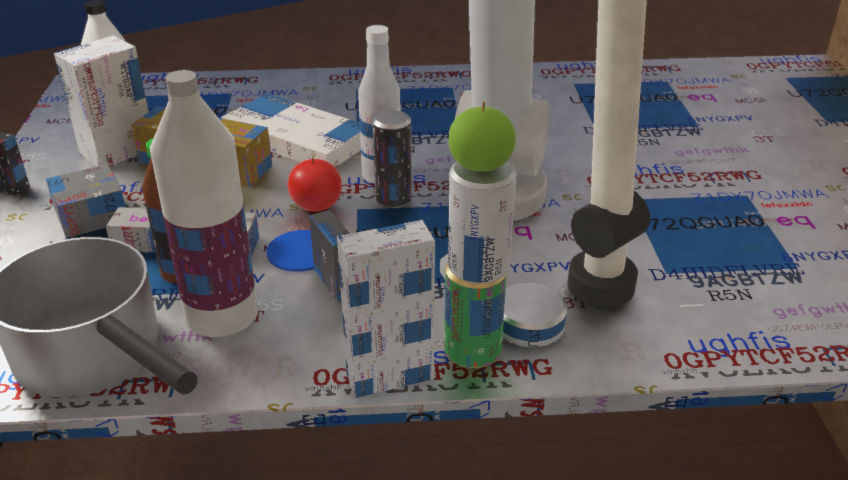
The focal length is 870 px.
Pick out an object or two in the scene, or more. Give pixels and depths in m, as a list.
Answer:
- coaster (292,251): 1.156 m

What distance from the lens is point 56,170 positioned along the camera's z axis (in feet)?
4.388

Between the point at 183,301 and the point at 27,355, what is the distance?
0.578 ft

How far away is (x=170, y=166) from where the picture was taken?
2.924ft

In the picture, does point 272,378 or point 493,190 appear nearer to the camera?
point 493,190

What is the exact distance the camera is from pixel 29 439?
3.037 feet

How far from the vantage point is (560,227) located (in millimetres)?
1210

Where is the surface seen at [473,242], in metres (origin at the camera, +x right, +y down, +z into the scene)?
(0.050, 0.003, 0.872)

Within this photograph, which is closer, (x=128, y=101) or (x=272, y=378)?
(x=272, y=378)

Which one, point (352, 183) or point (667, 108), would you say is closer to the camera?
point (352, 183)

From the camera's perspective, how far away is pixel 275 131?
1374 millimetres

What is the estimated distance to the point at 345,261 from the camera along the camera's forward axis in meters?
0.842

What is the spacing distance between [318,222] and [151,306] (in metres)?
0.220

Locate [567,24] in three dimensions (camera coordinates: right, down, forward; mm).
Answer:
(595, -893, 3598)

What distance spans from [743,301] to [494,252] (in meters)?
0.384

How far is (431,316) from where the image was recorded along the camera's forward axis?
0.910 m

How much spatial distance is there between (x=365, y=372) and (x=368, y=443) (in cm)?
85.9

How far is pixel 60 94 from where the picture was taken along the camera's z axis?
5.110ft
